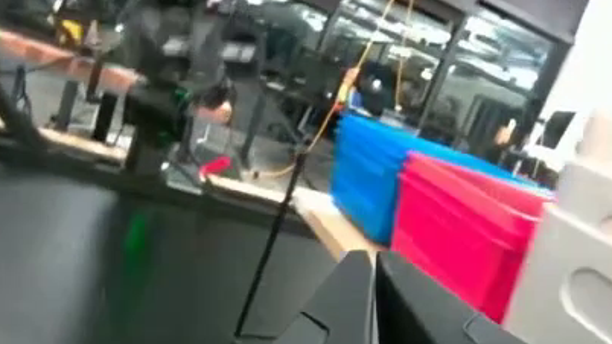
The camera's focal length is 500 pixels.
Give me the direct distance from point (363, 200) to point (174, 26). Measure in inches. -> 11.6 inches
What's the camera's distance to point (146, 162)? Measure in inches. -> 27.7 inches
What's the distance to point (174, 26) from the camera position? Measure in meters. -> 0.534 meters
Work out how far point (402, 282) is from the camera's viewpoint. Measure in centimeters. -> 8.7 centimeters
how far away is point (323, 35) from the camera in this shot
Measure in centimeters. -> 380.8 centimeters
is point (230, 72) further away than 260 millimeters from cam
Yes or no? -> Yes
